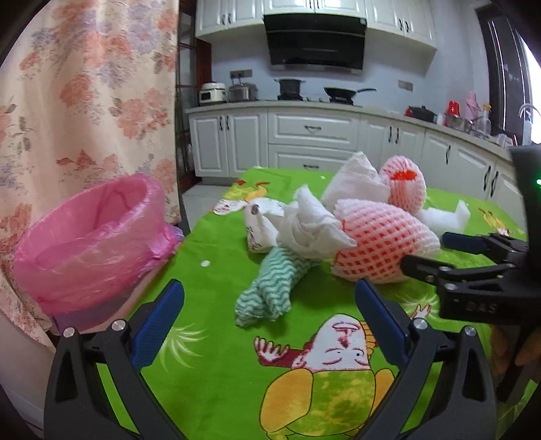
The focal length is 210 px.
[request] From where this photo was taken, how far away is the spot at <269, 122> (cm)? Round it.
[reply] Close to 156 centimeters.
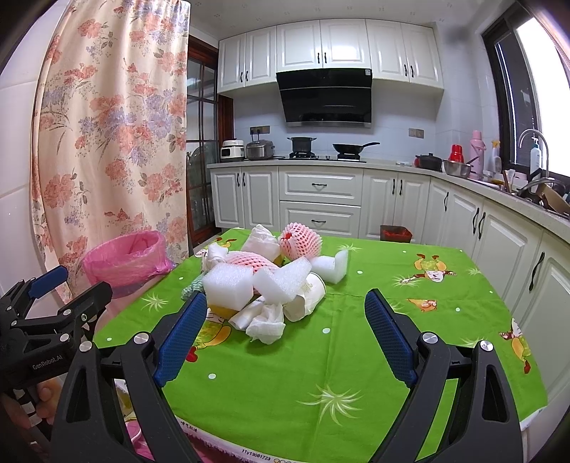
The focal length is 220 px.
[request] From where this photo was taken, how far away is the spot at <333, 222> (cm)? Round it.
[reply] Close to 190 centimeters.
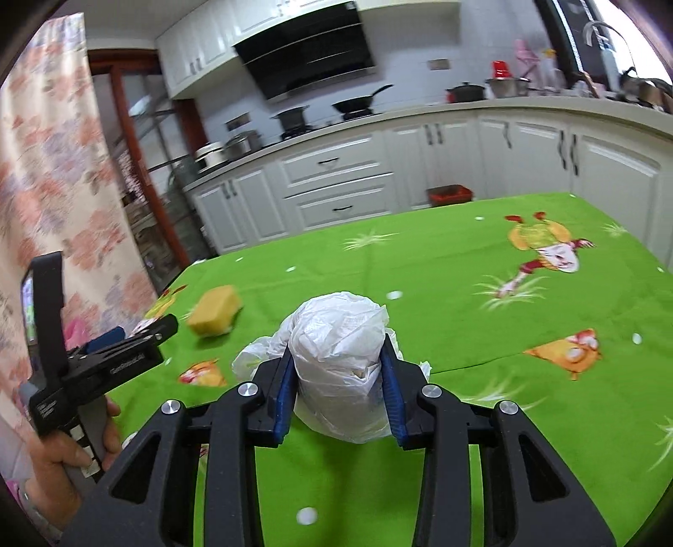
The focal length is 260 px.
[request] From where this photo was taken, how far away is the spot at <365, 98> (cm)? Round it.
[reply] Close to 139 centimeters.
